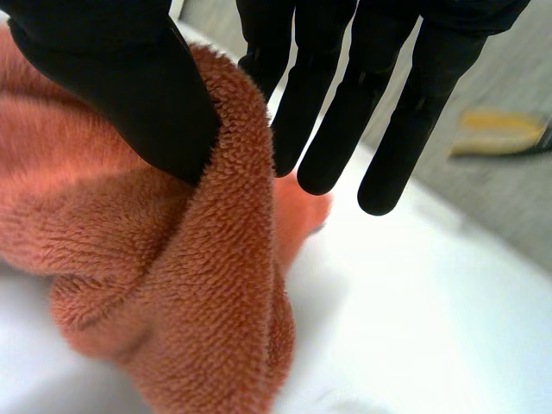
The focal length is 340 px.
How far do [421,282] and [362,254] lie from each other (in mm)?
63

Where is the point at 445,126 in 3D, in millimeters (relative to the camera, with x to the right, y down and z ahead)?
(293, -133, 575)

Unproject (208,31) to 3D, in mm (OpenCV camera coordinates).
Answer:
(-158, -422, 825)

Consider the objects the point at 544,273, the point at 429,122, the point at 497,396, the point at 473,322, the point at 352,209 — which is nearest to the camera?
the point at 429,122

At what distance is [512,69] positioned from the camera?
511 millimetres

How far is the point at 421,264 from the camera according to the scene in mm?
335

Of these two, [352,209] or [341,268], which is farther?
[352,209]

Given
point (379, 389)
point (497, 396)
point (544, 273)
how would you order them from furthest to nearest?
point (544, 273)
point (497, 396)
point (379, 389)

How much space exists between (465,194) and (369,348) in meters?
0.469

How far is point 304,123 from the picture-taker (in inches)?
5.84

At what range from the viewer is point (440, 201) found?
23.42 inches

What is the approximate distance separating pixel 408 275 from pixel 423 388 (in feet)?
0.389

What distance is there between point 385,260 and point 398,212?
14.5 cm

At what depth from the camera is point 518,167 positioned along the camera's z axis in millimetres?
527

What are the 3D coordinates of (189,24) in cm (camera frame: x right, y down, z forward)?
(-21.2, -45.5, 85.4)

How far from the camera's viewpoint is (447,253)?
0.400m

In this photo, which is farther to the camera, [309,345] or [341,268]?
[341,268]

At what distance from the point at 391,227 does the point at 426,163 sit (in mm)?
280

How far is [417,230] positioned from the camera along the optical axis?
41.2 cm

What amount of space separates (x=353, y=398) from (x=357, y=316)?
0.198 ft

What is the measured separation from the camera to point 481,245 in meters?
0.499

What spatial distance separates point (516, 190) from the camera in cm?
53.4

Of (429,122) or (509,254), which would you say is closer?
(429,122)
